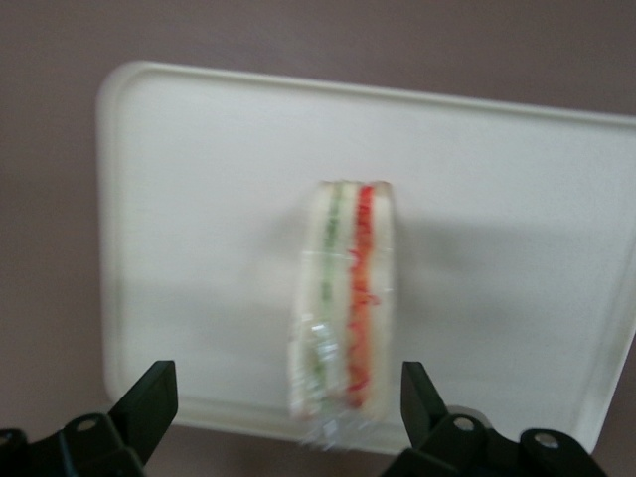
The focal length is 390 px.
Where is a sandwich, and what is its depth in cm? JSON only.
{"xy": [342, 298], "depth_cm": 20.3}
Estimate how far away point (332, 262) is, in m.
0.20
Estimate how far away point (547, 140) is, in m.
0.25
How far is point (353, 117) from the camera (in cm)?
25.3
